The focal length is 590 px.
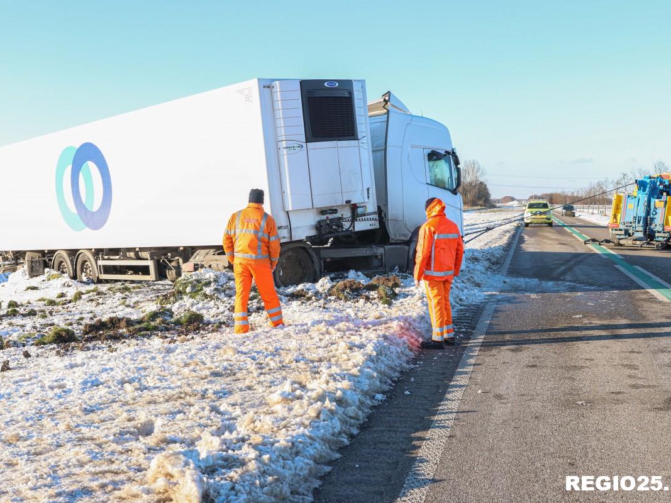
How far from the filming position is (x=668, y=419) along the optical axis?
4490 millimetres

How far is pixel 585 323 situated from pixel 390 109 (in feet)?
21.7

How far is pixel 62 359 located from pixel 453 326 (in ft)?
15.1

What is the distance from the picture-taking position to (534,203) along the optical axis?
4132cm

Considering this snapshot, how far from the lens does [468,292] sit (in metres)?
10.9

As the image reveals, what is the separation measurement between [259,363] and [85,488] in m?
2.68

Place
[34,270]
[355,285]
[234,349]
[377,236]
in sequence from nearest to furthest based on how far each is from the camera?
[234,349] < [355,285] < [377,236] < [34,270]

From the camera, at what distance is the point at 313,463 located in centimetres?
374

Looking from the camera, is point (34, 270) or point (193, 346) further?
point (34, 270)

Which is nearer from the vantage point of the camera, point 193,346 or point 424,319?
point 193,346

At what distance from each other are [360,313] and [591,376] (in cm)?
355

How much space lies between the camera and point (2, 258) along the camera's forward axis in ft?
58.7

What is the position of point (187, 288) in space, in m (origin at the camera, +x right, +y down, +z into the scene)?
(-2.64, 0.67, 10.55)

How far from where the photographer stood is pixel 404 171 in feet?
42.1

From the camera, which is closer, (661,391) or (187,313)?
(661,391)

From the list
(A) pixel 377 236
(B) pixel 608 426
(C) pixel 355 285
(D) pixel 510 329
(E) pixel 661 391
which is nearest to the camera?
(B) pixel 608 426

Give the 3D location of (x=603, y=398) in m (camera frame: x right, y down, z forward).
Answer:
(2.29, 1.25, 5.04)

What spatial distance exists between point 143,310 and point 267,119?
12.7ft

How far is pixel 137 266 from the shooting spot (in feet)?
44.8

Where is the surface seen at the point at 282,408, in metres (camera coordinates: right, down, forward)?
(-0.40, 1.19, 4.47)

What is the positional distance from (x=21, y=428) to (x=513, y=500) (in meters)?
3.38

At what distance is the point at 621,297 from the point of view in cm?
1054

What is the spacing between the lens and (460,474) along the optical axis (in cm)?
364
